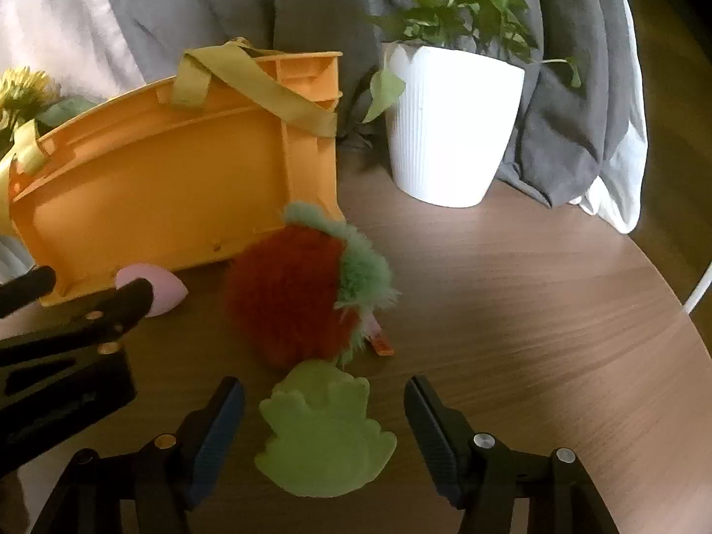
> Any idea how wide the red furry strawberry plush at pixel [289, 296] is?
0.077 m
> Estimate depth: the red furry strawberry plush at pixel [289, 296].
0.132 m
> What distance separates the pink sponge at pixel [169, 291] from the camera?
0.183 m
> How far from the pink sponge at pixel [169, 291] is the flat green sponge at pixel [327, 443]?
0.144 m
